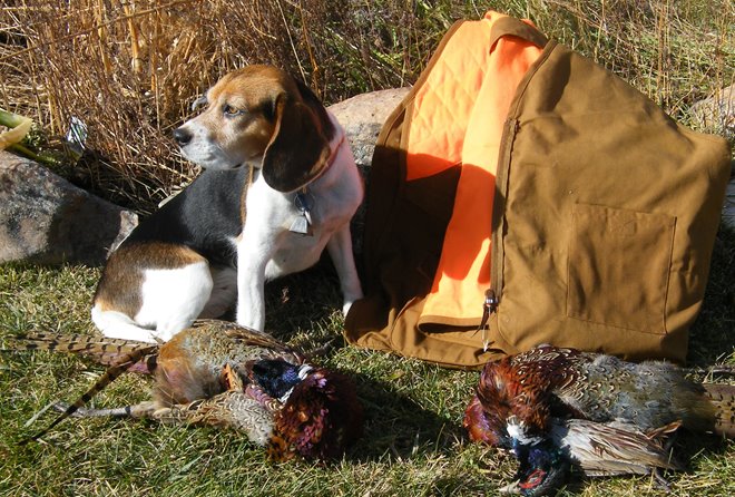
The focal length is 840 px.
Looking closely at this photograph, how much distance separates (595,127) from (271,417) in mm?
1790

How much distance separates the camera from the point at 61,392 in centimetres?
360

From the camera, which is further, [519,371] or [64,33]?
[64,33]

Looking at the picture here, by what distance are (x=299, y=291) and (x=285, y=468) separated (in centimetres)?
146

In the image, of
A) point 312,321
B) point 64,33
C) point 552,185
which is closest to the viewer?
point 552,185

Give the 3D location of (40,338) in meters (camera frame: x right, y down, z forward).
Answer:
(-1.40, 0.38, 3.60)

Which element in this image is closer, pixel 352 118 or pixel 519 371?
pixel 519 371

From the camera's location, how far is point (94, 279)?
15.1 ft

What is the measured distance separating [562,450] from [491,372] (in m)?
0.37

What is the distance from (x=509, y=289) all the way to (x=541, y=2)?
257 centimetres

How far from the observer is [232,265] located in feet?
13.5

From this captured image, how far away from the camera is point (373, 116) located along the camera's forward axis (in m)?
4.63

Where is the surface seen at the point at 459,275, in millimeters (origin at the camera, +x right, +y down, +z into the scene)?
(418, 124, 3828)

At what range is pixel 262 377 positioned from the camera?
3.05 metres

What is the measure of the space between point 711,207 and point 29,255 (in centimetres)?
349

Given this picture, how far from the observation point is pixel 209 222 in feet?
13.2

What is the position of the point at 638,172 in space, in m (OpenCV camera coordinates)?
(1.11, -0.31, 3.43)

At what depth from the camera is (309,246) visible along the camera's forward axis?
13.1 feet

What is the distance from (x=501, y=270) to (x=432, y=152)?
2.68 ft

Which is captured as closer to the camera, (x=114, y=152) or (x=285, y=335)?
(x=285, y=335)

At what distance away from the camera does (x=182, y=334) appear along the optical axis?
3316mm

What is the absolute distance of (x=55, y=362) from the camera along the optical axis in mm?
3773

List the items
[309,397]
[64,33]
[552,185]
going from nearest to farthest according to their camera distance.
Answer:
[309,397]
[552,185]
[64,33]
